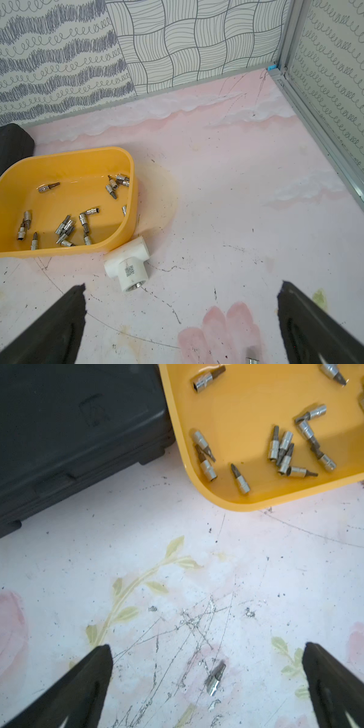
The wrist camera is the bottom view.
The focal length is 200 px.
how far is the hand from the storage box at (282,498) at the finger tips
Tell me briefly. -> Measured from the fingertips, the storage box at (282,498) is 12.4 cm away.
how far is the black case at (29,443) away from the gripper tips
Tell me briefly. -> The gap from the gripper tips to the black case at (29,443) is around 18.6 cm.
